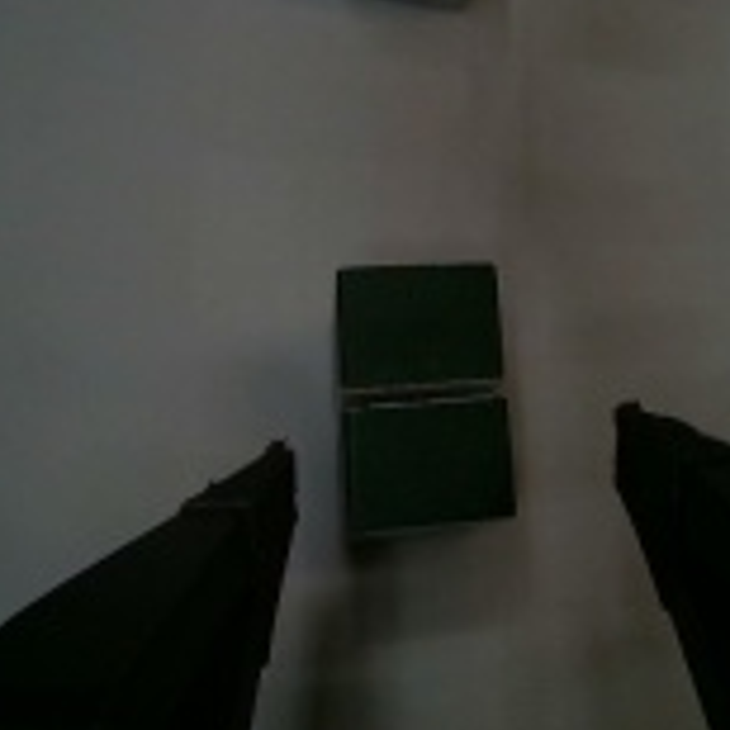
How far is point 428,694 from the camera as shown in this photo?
0.157m

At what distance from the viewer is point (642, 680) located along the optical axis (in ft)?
0.521

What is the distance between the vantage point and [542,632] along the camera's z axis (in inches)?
6.28

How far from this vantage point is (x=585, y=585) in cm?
16.1
